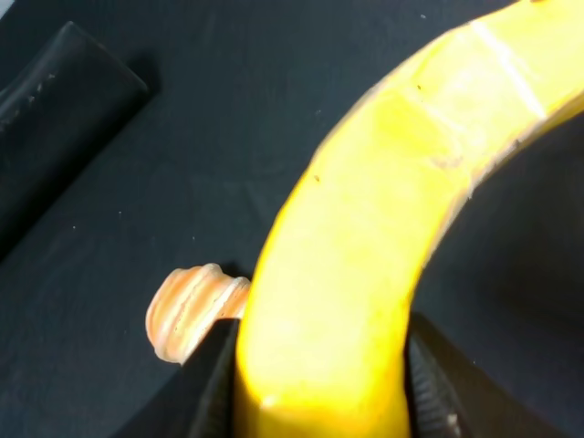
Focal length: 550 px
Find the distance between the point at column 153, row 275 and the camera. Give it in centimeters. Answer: I'd say 34.8 centimeters.
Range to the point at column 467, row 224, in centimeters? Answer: Somewhere near 30.4 centimeters.
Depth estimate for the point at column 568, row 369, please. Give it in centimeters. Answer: 26.9 centimeters, roughly.
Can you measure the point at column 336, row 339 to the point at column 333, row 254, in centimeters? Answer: Best guess: 1.4 centimeters.
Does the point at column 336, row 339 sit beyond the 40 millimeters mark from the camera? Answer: Yep.
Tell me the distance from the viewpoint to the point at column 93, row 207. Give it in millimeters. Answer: About 368 millimeters.
